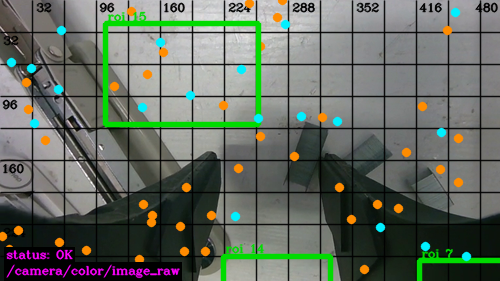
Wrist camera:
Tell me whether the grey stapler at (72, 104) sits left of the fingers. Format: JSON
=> {"estimate": true}
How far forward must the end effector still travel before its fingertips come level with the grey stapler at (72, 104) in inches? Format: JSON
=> {"estimate_in": 0.5}
